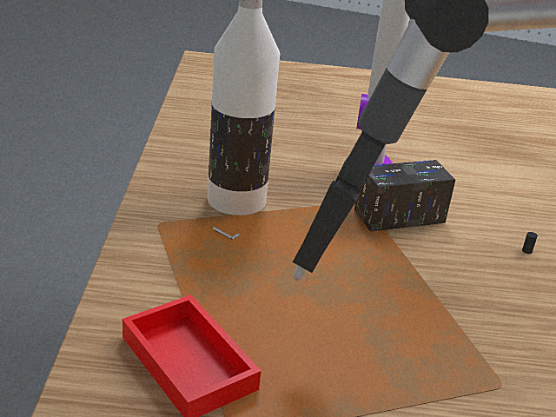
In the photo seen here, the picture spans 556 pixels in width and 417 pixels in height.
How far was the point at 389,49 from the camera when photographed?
1140 millimetres

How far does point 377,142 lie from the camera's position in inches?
29.58

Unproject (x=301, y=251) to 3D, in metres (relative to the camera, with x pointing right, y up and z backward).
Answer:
(0.024, -0.045, -0.820)

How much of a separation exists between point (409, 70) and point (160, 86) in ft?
8.712

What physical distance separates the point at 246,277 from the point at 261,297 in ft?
0.144

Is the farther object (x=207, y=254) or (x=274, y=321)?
(x=207, y=254)

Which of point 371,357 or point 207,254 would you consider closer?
point 371,357

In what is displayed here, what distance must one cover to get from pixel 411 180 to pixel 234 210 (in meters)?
0.255

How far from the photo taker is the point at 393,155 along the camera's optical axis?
134.3 cm

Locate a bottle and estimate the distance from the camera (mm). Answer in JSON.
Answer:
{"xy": [242, 113], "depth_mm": 1051}

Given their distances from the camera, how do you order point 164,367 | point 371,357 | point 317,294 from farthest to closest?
1. point 317,294
2. point 371,357
3. point 164,367

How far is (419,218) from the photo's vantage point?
3.760ft

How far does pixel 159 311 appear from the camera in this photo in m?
0.901

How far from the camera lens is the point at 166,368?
822 millimetres

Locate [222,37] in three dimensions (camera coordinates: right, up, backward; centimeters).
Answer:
(-7.2, 22.4, -103.3)

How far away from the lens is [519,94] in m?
1.624

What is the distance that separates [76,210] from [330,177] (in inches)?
53.79

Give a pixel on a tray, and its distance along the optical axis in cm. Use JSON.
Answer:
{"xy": [190, 356], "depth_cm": 87.7}

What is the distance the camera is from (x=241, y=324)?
36.80 inches
